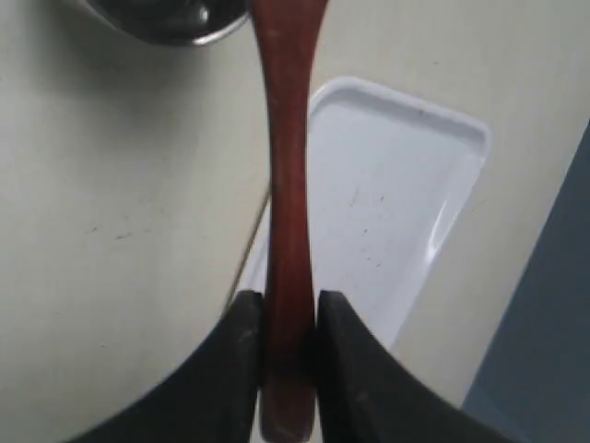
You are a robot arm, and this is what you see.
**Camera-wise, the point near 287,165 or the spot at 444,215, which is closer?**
The point near 287,165

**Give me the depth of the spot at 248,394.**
82 mm

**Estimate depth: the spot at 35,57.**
188 mm

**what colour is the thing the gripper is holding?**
dark reddish brown

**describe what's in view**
A black two-fingered gripper holds a long reddish-brown utensil over a pale table with a white tray, a thin stick beside it and a shiny rounded metal object at the top left.

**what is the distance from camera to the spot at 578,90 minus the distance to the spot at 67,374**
144 mm

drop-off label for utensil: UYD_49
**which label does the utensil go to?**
UYD_49

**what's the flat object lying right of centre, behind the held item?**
a white tray

